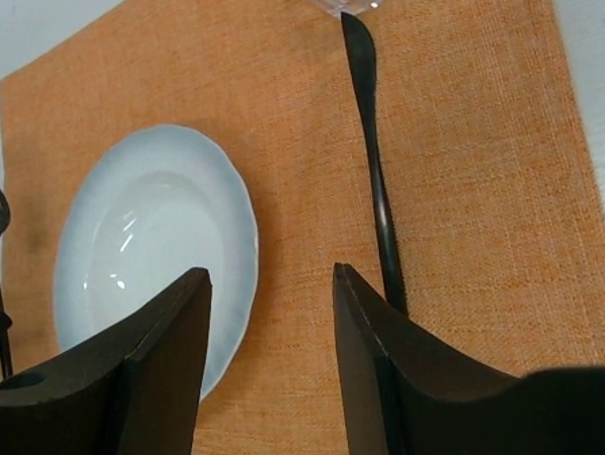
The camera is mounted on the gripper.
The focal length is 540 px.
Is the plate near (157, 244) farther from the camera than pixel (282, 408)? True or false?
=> true
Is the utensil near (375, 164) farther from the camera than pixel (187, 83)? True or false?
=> false
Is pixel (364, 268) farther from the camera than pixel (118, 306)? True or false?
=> false
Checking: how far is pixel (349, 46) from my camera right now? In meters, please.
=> 0.289
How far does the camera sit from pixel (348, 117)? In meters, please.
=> 0.289
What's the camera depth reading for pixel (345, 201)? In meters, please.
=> 0.283
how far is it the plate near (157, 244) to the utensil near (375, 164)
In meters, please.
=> 0.161
